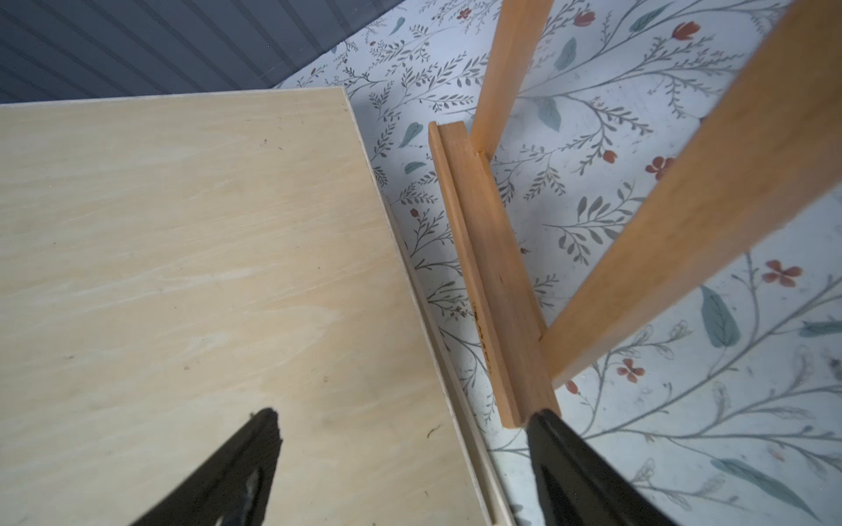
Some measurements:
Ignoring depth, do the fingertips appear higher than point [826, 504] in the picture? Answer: Yes
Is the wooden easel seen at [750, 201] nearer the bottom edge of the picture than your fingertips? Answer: No
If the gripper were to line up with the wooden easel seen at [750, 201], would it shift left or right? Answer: Right
